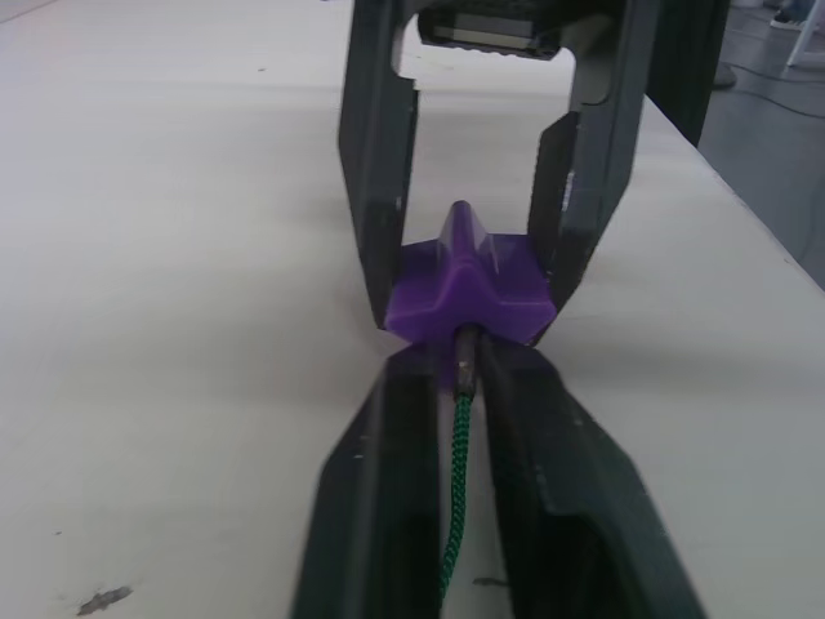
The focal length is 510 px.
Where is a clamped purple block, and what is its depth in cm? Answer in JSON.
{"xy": [471, 276], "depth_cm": 9.5}
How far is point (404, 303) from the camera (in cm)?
10.1
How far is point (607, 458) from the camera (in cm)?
6.7
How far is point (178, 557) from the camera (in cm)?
8.8
